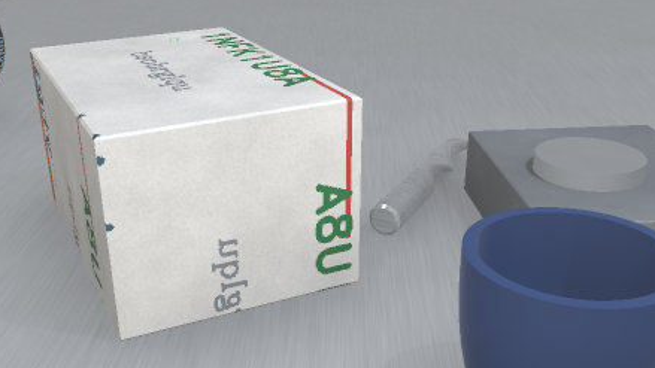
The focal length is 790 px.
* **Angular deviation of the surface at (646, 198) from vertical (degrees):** 90
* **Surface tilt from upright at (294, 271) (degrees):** 0
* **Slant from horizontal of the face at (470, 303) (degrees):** 88
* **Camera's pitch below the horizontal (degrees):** 23
